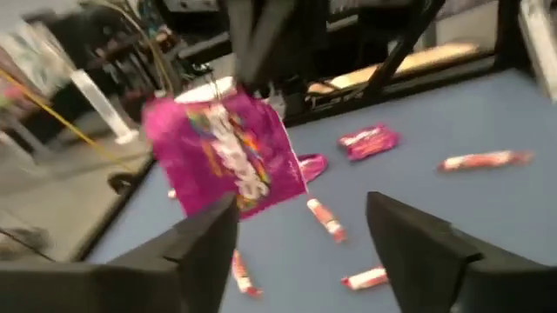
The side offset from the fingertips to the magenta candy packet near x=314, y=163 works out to 4 cm to the right.
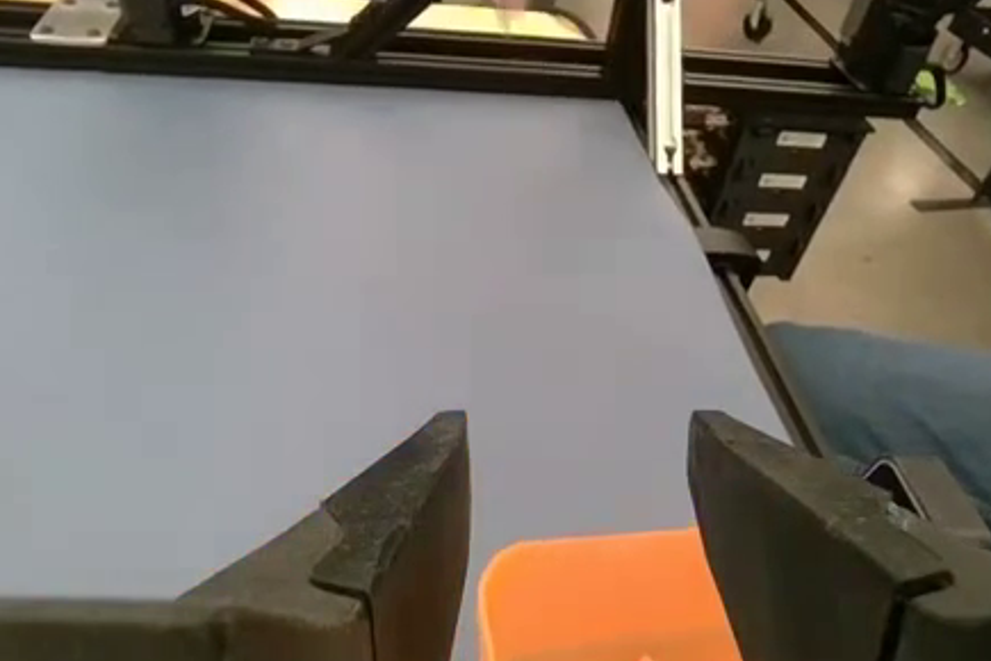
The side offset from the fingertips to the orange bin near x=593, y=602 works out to 2 cm to the right.
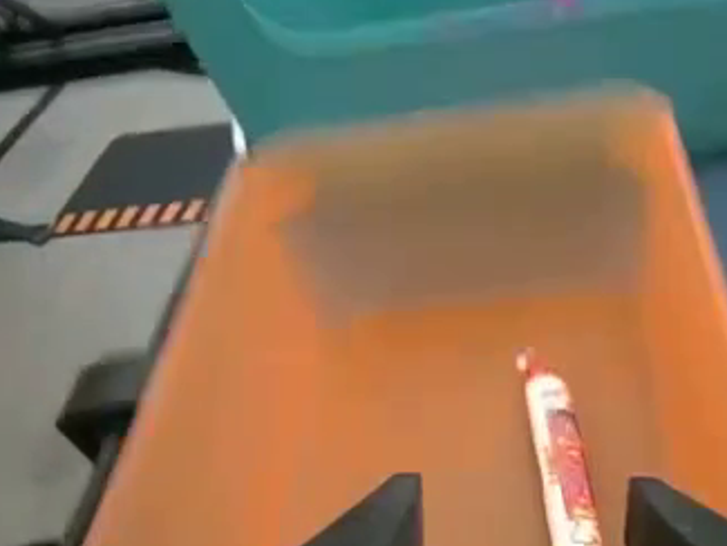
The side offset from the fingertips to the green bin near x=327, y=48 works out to 6 cm to the left.
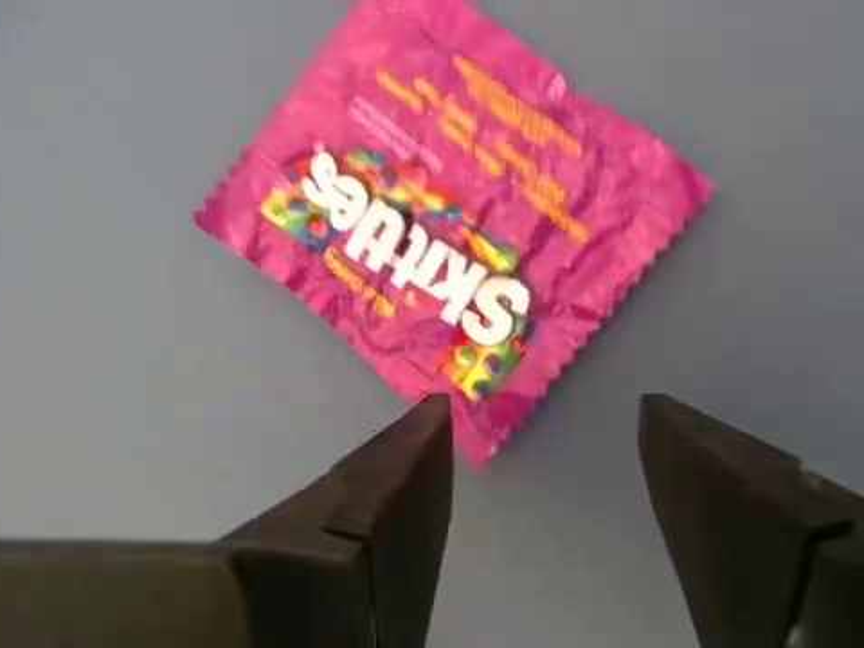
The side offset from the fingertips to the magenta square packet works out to 2 cm to the left.
